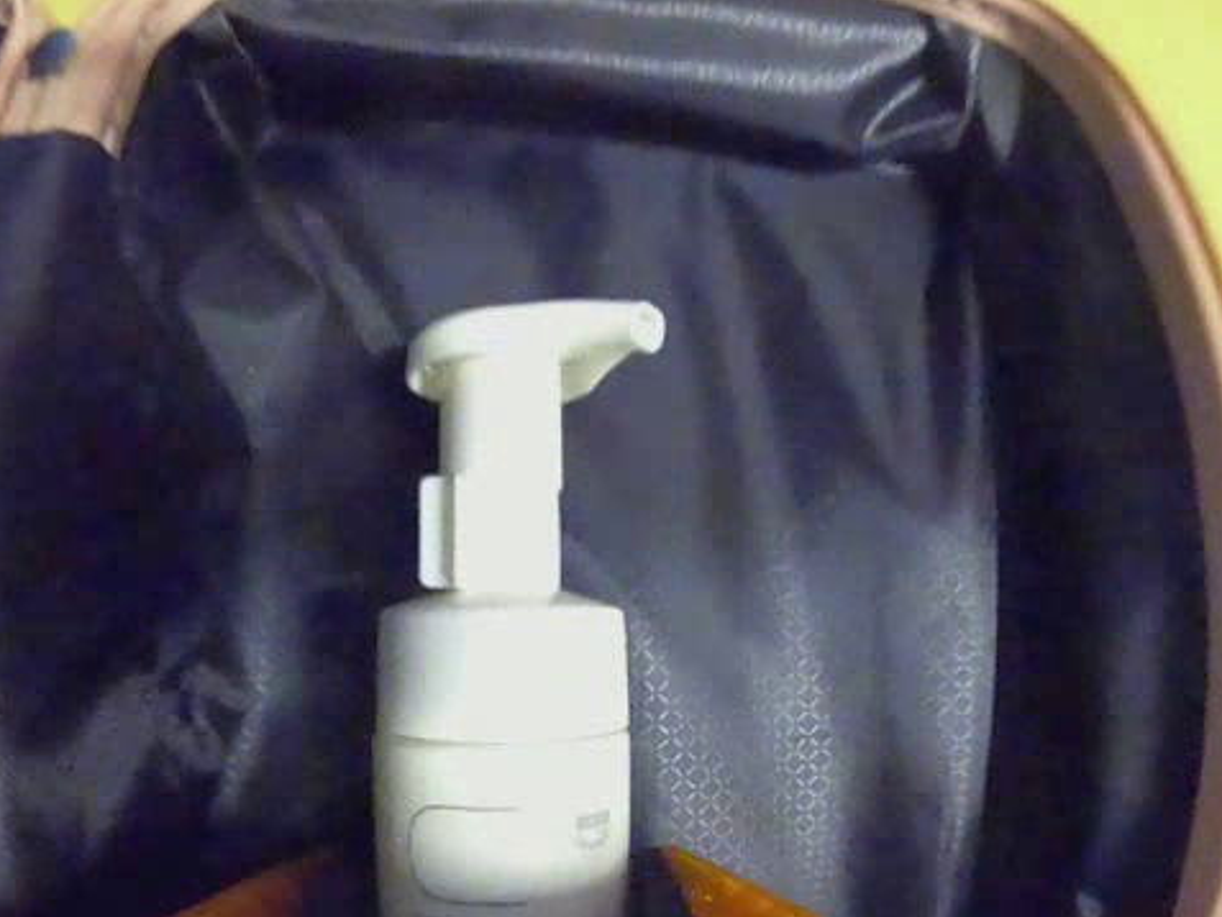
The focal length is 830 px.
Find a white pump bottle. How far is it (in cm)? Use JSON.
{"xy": [500, 754], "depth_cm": 10.7}
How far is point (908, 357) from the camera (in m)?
0.172
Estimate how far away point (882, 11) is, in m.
0.148
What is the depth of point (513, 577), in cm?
11.7
